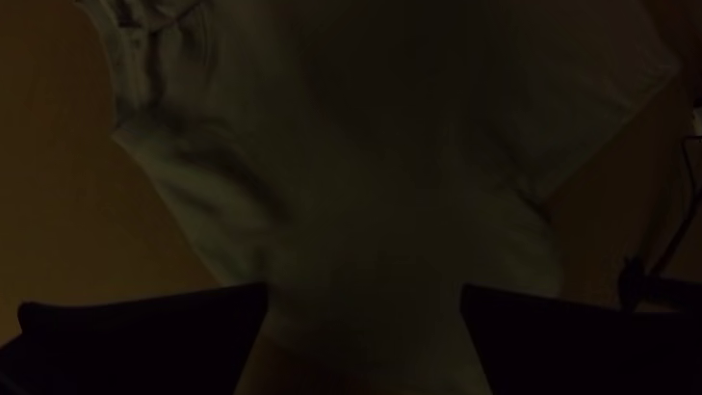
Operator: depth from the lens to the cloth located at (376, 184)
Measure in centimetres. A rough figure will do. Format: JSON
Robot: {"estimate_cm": 21}
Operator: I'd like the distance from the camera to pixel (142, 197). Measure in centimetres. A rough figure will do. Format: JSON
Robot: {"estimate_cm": 19}
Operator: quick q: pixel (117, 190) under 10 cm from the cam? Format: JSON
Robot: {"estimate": false}
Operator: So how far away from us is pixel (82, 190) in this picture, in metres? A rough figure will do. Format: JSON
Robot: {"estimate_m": 0.18}
